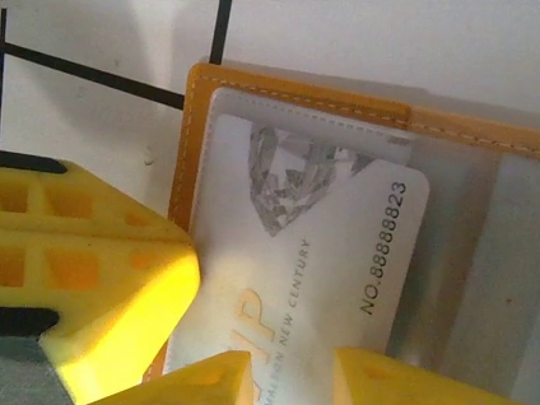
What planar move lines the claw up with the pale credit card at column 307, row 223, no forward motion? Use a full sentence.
To aim the arm at the pale credit card, jog it 0.3 cm right and 2.1 cm up.
